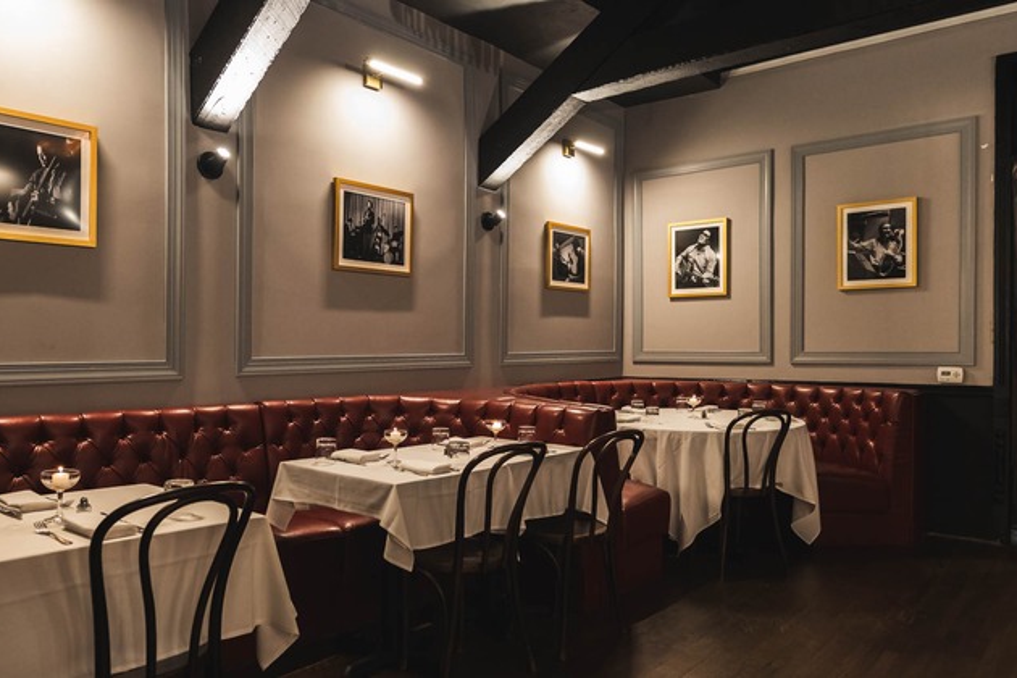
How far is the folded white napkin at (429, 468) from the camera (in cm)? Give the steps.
Endpoints: (400, 467), (452, 467)
True size ≈ 21.2 cm
Apparent size = 452 - 400 = 52 px
Focal length ≈ 790 px
Depth = focal length * true size / apparent size = 790 * 21.2 / 52 = 322.1 cm
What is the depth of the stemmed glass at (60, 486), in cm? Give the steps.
Endpoints: (60, 465), (60, 521)
True size ≈ 16.6 cm
Apparent size = 521 - 465 = 56 px
Depth = focal length * true size / apparent size = 790 * 16.6 / 56 = 234.2 cm
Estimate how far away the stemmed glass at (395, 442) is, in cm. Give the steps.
Endpoints: (405, 429), (395, 470)
True size ≈ 18.6 cm
Apparent size = sqrt((405 - 395)^2 + (470 - 429)^2) = 42 px
Depth = focal length * true size / apparent size = 790 * 18.6 / 42 = 349.9 cm
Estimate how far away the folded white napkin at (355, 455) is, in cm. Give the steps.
Endpoints: (331, 453), (385, 457)
True size ≈ 24.3 cm
Apparent size = sqrt((385 - 331)^2 + (457 - 453)^2) = 54 px
Depth = focal length * true size / apparent size = 790 * 24.3 / 54 = 355.5 cm
